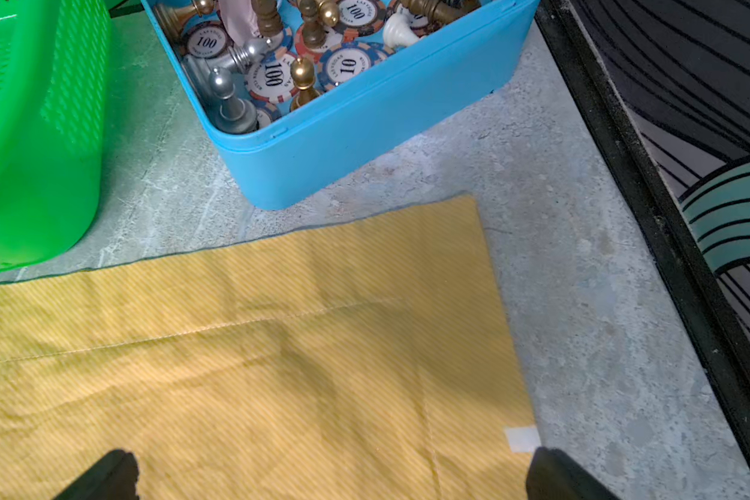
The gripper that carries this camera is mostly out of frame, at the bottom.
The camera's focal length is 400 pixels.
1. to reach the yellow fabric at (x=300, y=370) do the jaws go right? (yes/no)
No.
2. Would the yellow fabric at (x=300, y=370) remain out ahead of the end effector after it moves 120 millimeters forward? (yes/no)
No.
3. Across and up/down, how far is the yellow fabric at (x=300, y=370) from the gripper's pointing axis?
11 millimeters to the left and 47 millimeters down.
